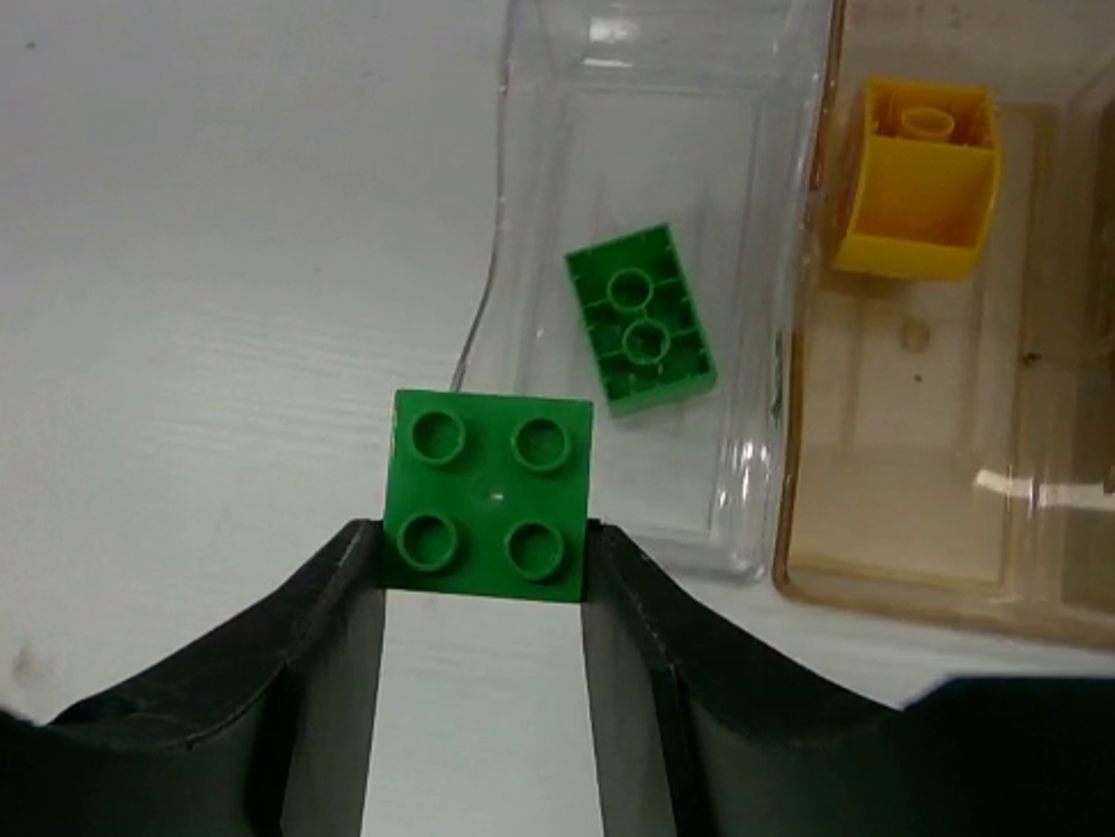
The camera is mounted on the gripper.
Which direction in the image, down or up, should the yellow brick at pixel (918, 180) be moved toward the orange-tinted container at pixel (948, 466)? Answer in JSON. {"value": "down"}
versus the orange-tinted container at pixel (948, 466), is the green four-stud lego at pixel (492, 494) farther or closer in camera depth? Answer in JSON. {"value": "closer"}
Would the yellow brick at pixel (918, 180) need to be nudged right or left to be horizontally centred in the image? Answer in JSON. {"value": "left"}
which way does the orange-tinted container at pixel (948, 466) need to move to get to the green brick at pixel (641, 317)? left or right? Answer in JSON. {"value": "left"}
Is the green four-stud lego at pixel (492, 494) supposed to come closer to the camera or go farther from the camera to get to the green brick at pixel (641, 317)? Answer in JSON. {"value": "farther"}
